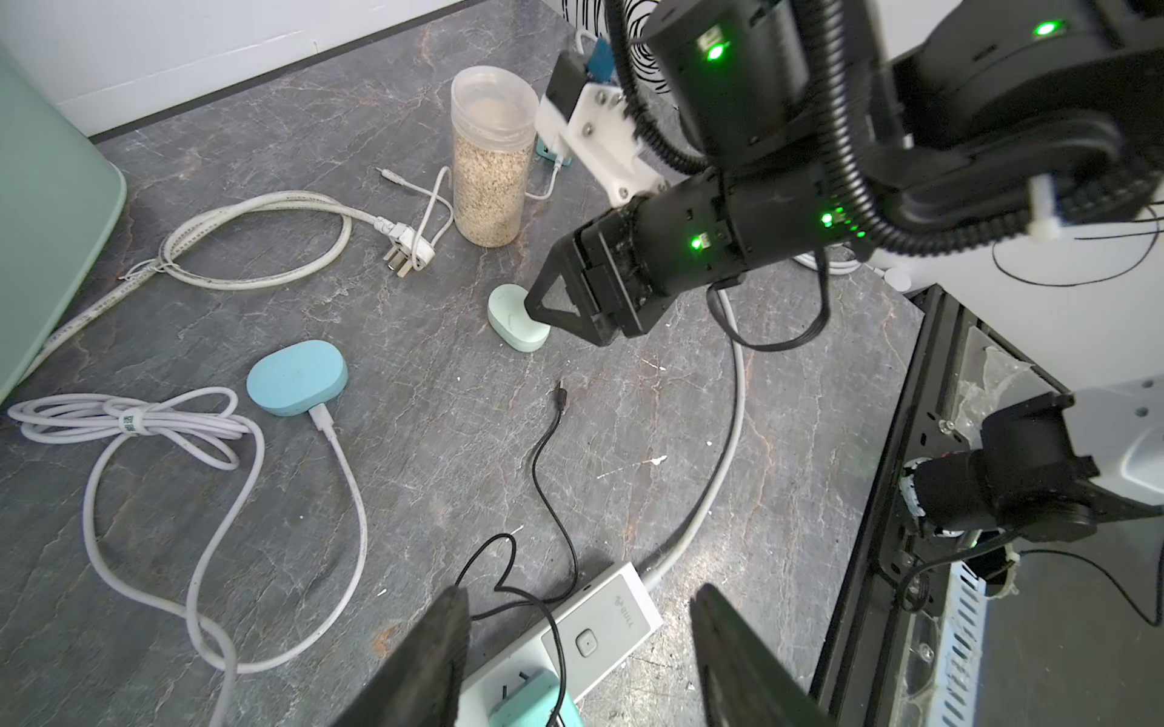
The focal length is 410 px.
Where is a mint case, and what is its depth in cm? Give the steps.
Position in the image: (514, 325)
Endpoints: (496, 288), (535, 350)
Span in pixels = √((535 - 496)² + (350 - 288)²) = 73 px
Physical span ≈ 6.6 cm
Depth = focal length · physical span / span in pixels = 410 · 6.6 / 73 = 37.1 cm
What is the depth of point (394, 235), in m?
0.34
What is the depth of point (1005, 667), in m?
0.36
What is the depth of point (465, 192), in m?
0.35
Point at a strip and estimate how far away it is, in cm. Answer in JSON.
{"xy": [605, 623], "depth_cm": 26.6}
